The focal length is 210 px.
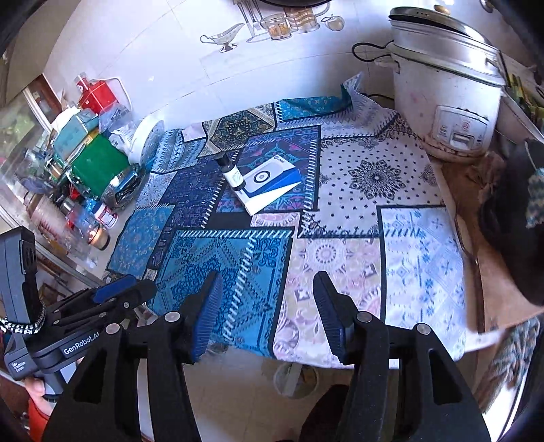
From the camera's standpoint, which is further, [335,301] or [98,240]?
[98,240]

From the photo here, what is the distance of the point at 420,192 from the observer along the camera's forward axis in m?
0.273

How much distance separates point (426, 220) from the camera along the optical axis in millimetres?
245

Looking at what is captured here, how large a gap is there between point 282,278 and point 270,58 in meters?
0.506

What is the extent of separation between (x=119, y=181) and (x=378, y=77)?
2.676ft

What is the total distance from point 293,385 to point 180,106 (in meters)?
1.072

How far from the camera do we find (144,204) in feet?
1.747

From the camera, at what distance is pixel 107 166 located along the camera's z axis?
1.834ft

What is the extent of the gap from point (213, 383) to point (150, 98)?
51.74 inches

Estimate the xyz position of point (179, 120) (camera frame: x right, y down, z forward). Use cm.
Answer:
(-29.7, -36.1, 61.4)

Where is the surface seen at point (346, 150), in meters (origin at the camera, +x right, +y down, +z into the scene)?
(0.162, -0.151, 0.383)

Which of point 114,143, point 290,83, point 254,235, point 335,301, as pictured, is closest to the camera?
point 335,301

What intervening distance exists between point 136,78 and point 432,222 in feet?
2.856

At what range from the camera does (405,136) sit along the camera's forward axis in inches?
12.36

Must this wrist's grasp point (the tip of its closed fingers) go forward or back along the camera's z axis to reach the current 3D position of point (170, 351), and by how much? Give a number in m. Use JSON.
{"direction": "back", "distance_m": 0.072}

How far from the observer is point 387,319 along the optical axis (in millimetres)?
199

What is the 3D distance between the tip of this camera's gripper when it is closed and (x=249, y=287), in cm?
16.7

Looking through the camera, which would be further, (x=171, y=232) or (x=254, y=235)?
(x=171, y=232)

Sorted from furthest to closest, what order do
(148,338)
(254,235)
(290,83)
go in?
(290,83) → (254,235) → (148,338)

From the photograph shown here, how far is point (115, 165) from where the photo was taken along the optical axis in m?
0.588

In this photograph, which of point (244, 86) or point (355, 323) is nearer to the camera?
point (355, 323)

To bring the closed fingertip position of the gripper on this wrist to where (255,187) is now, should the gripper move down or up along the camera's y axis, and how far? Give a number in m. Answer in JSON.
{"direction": "up", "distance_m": 0.100}

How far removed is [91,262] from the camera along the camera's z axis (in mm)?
462

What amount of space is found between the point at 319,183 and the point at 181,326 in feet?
1.076

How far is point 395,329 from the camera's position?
0.224 ft

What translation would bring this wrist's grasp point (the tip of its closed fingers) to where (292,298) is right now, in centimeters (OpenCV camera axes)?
(3.3, 5.7, 12.9)

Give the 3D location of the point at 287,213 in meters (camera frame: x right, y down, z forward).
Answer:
(0.034, -0.019, 0.339)
